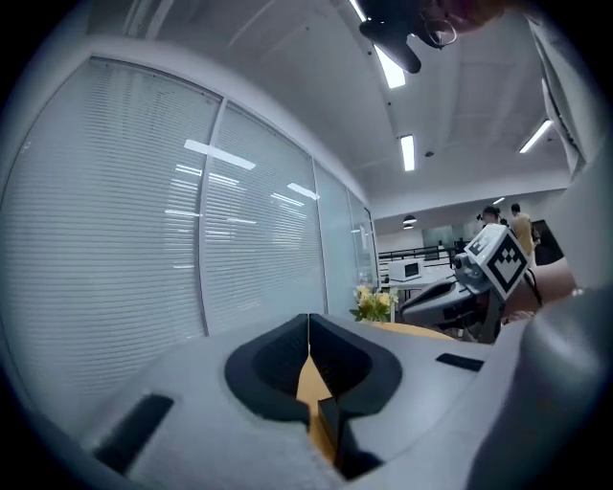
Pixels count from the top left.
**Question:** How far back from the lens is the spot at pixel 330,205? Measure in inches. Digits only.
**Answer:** 65.6

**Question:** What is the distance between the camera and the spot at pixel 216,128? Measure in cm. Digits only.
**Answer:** 63.3

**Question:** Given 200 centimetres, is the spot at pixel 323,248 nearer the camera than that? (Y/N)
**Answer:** Y

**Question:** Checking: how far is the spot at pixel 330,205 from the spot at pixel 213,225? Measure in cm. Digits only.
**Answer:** 133.1

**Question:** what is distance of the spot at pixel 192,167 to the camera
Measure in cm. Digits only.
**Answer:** 54.2

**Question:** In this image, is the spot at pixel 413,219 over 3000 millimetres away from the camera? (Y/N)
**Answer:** Y

